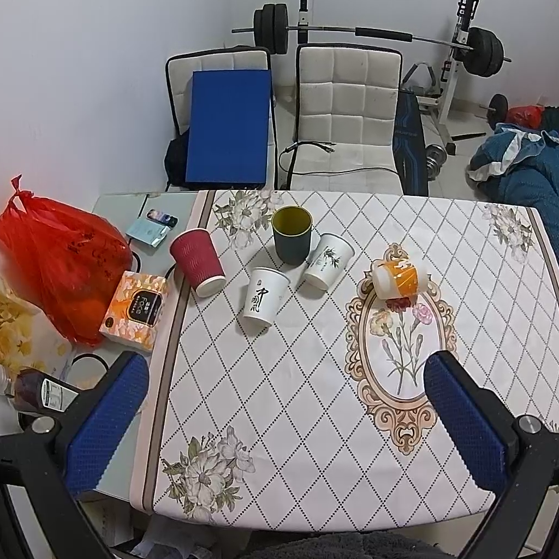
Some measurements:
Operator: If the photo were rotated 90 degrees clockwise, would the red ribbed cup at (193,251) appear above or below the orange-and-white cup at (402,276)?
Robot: above
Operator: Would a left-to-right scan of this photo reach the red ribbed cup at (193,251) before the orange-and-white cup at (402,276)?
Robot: yes
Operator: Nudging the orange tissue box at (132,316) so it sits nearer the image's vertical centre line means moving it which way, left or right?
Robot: right
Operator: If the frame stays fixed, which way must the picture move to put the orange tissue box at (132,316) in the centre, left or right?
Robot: right
